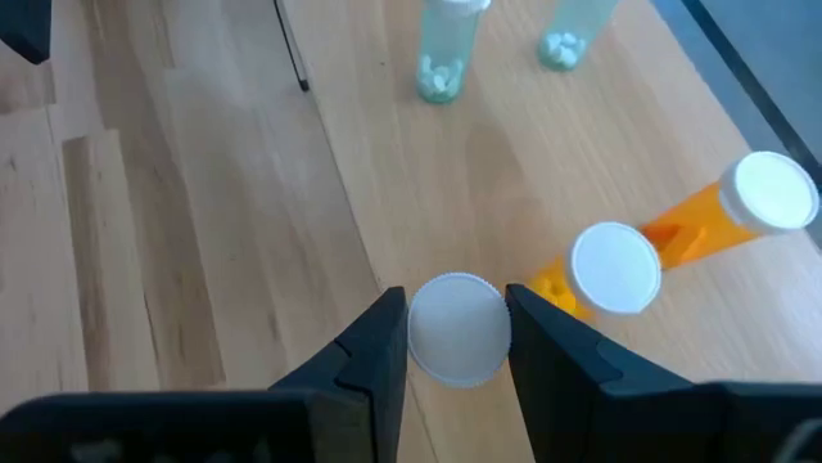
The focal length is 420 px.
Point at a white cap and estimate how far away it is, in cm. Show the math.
Position in the image: (457, 315)
Endpoints: (459, 273), (459, 387)
Apparent span = 387 - 273 = 114 px
True span ~ 2.6 cm
Distance = focal length * true span / apparent span = 420 * 2.6 / 114 = 9.6 cm
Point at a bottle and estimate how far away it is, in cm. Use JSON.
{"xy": [441, 91], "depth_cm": 19.6}
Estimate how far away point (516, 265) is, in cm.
18.1
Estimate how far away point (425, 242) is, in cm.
18.0
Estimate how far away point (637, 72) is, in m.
0.223
